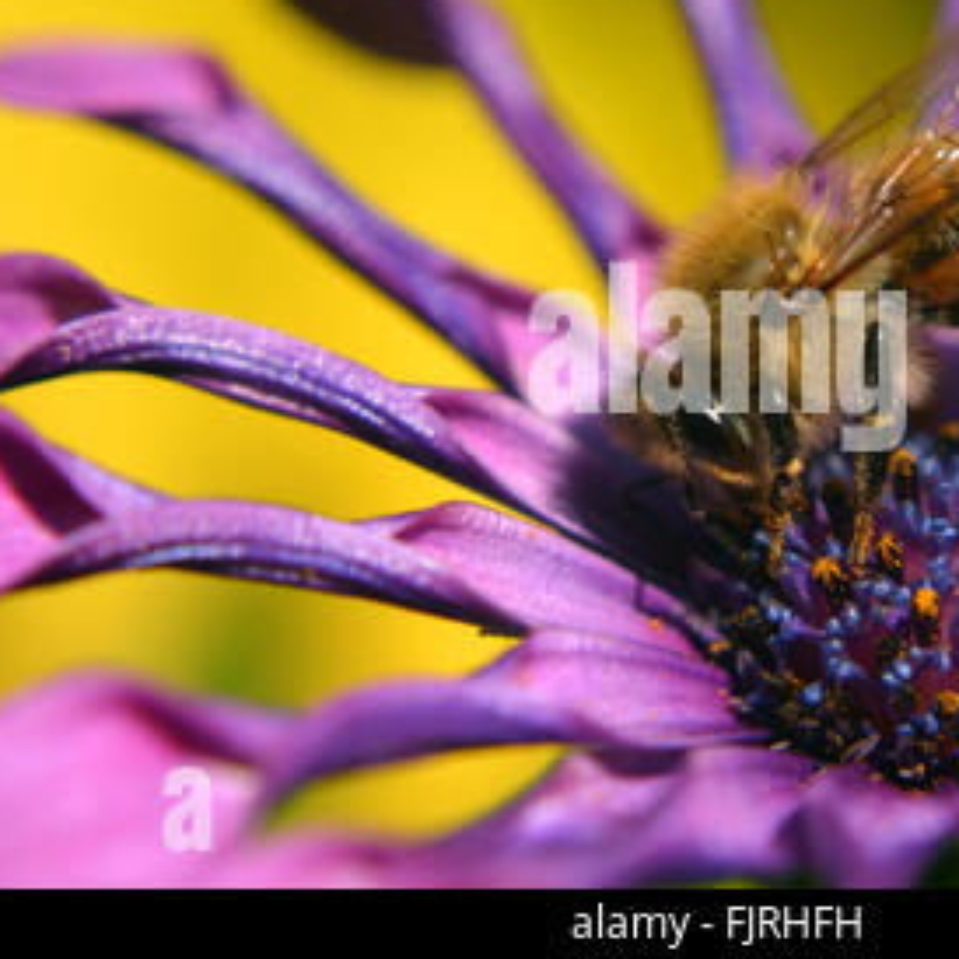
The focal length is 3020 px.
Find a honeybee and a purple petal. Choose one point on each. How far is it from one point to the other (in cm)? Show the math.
Honeybee: at (932, 246), depth ≈ 6.7 cm
Purple petal: at (274, 173), depth ≈ 7.0 cm
Difference across the image ≈ 1.5 cm
Depth difference = 7.0 - 6.7 = 0.3 cm
Straight-line distance = √(difference across the image² + depth difference²) = √(1.5² + 0.3²) = 1.5 cm
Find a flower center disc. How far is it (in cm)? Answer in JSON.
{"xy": [950, 628], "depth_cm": 6.8}
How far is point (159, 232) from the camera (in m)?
0.088
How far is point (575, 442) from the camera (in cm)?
7.1
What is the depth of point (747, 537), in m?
0.069
